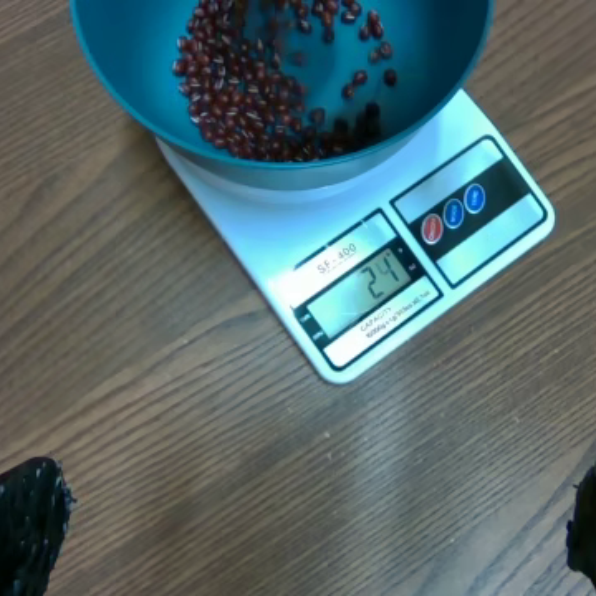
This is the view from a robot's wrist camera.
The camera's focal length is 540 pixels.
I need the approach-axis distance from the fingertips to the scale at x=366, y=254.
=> Around 0.184 m to go.
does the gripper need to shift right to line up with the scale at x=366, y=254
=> yes
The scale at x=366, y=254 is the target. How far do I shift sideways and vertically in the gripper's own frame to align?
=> The gripper should go 0.019 m right and 0.027 m down.
